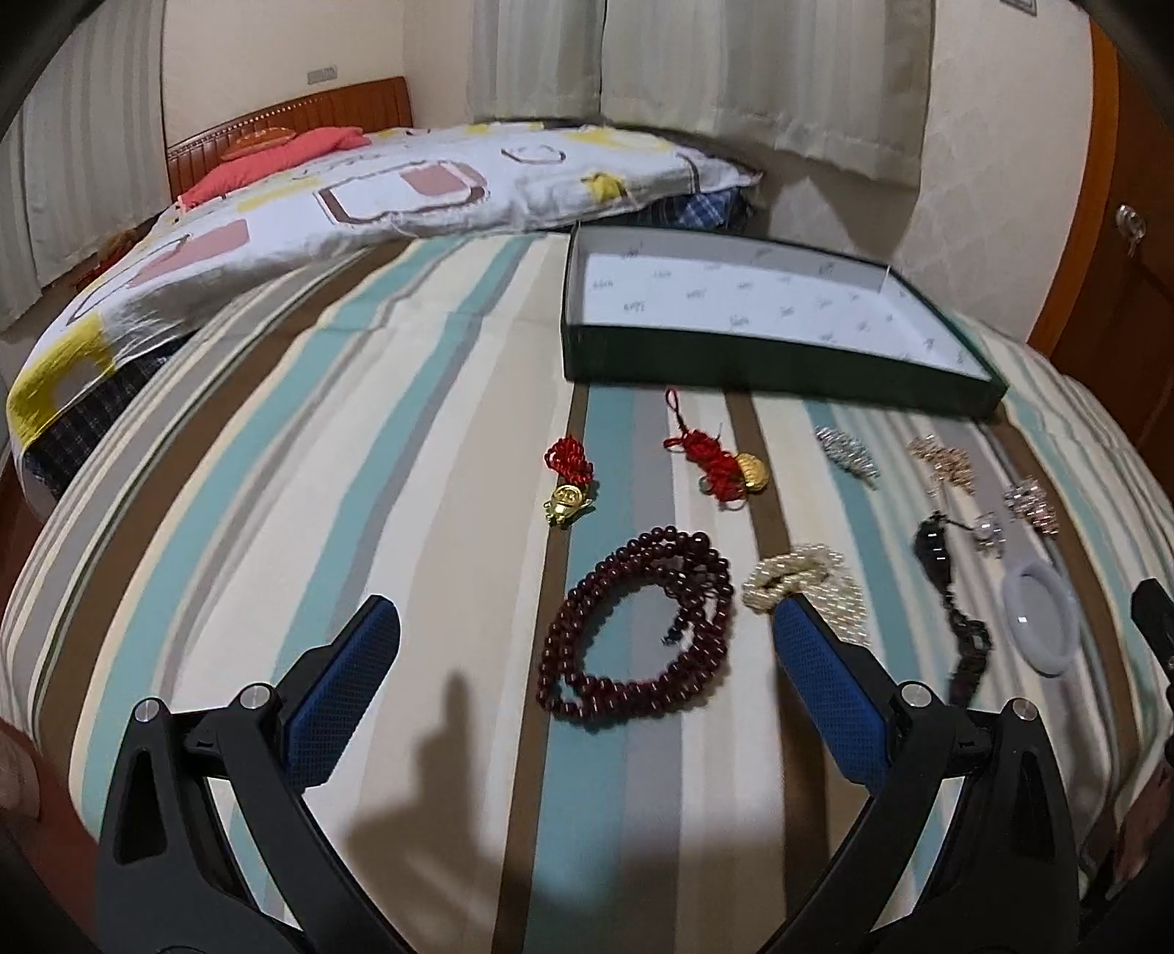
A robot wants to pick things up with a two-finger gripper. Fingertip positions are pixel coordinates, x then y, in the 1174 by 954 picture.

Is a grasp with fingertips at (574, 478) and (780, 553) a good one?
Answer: No

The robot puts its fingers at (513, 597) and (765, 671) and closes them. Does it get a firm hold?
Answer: Yes

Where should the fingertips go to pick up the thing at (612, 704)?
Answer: [[528, 597], [753, 652]]

